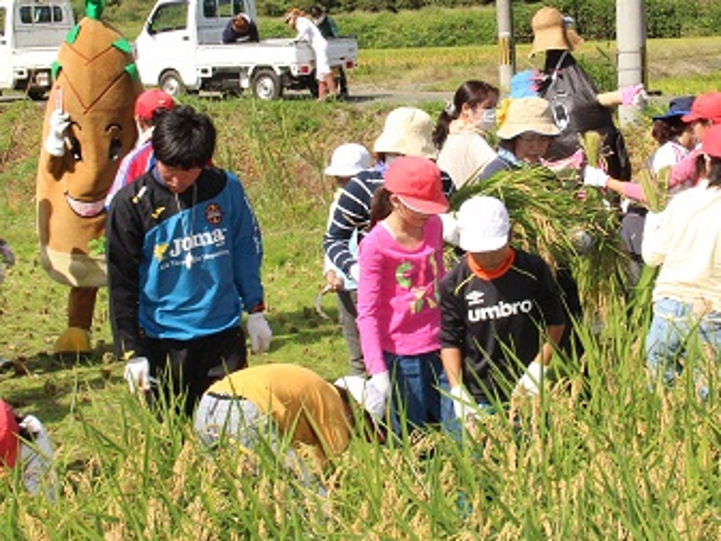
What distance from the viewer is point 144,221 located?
191 inches

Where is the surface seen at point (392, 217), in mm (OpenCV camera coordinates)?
(112, -187, 4851)

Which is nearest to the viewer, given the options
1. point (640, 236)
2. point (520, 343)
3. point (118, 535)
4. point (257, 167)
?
point (118, 535)

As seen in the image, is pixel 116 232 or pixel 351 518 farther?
pixel 116 232

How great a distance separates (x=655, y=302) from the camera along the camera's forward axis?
506 cm

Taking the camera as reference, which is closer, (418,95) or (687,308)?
(687,308)

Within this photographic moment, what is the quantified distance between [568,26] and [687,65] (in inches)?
847

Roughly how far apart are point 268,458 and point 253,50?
53.0 ft

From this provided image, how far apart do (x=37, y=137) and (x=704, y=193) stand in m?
14.3

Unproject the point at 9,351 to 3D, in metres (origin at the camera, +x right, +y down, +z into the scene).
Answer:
(-2.07, 0.48, 8.34)

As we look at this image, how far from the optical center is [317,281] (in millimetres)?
10124

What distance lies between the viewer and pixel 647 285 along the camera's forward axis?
17.8ft

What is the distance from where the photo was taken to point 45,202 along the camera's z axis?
7.78 metres

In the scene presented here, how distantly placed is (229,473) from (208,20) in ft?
56.7

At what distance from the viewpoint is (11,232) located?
13.5 metres

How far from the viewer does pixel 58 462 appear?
409 cm

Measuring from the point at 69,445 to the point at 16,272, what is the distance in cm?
747

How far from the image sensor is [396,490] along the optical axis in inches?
135

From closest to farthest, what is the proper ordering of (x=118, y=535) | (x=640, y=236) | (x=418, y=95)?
(x=118, y=535)
(x=640, y=236)
(x=418, y=95)

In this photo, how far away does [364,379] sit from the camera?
4.76 meters

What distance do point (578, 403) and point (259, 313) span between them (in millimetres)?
1517

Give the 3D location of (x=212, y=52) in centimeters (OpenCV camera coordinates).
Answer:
(-211, -312, 1987)

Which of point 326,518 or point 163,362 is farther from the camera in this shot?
point 163,362
